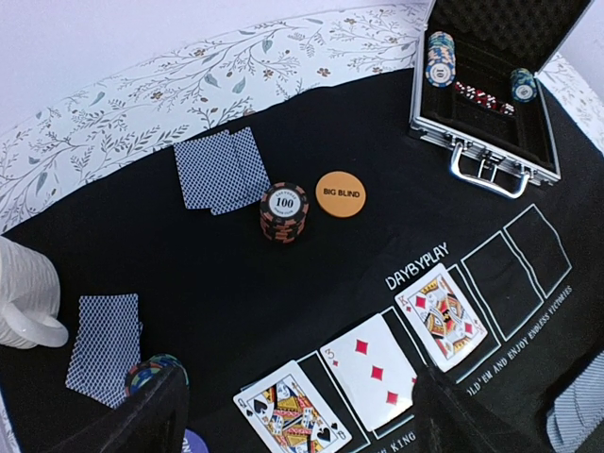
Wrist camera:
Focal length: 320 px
Question: Which has the larger distance to the camera, pixel (263,193) or pixel (335,143)?
Answer: pixel (335,143)

Question: For my depth test, please say which of pixel (428,266) and pixel (170,130) is the farther object.
Answer: pixel (170,130)

Question: Which is nearer in depth, pixel (411,131) or pixel (147,221)?
Answer: pixel (147,221)

Question: Kindly provide the distance between pixel (537,178) and pixel (147,221).
Answer: 0.440 m

